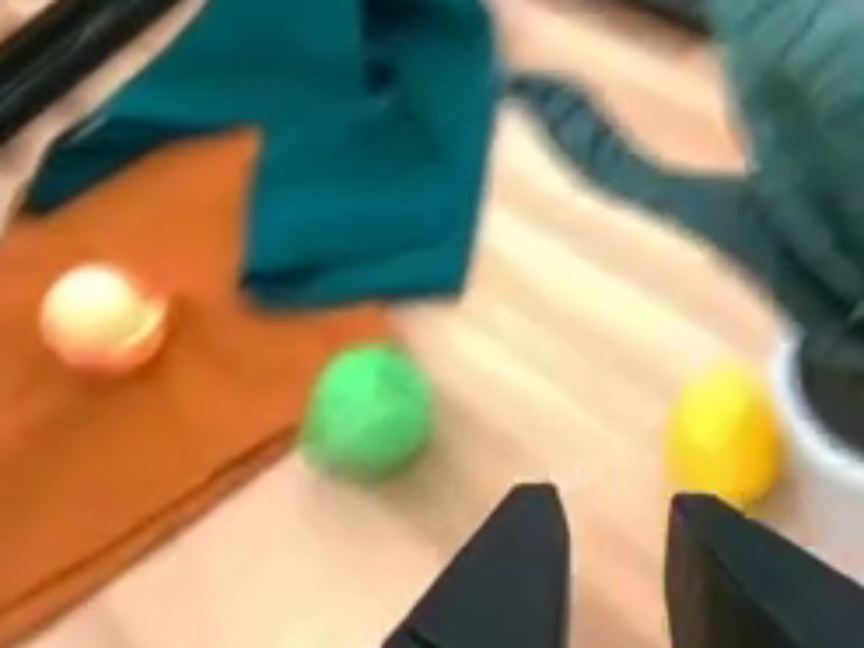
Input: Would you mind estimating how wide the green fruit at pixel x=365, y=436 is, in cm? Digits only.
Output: 5.0
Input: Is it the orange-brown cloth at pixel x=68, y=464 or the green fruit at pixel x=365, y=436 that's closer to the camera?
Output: green fruit
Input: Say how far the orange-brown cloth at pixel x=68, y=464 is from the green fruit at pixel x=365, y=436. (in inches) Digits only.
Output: 6.8
